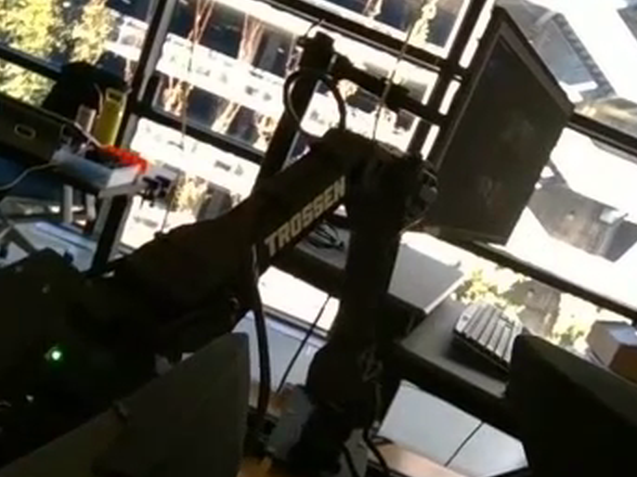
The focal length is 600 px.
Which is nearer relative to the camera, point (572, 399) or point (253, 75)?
point (572, 399)

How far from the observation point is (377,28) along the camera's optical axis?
3.321 m

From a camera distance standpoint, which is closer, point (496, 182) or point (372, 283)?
point (372, 283)

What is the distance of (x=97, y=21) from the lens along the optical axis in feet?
11.356

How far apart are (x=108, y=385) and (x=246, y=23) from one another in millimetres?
3340

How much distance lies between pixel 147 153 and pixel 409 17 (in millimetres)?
1666

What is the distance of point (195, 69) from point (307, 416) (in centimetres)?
303.0

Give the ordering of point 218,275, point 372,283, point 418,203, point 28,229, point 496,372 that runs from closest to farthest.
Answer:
point 218,275, point 418,203, point 372,283, point 496,372, point 28,229

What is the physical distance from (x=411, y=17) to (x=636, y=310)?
2.152 m

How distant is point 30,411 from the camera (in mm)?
334

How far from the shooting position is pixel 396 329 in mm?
1186

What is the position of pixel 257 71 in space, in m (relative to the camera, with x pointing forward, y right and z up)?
(3.433, -0.346, 0.942)

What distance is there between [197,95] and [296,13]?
28.36 inches

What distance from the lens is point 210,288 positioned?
1.278 feet

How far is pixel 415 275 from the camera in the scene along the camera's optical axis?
1.429 metres

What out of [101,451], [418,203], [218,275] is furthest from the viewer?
[418,203]

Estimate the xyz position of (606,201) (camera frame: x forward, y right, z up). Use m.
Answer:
(3.473, 1.671, 0.214)

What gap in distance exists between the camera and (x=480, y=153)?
112.6cm

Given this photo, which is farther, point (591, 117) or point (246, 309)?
point (591, 117)

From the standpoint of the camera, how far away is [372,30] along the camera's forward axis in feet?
10.910

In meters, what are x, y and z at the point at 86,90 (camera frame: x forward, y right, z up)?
(2.739, -1.050, 0.671)

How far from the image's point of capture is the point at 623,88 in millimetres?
3293

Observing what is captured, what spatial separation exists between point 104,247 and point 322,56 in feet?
5.104
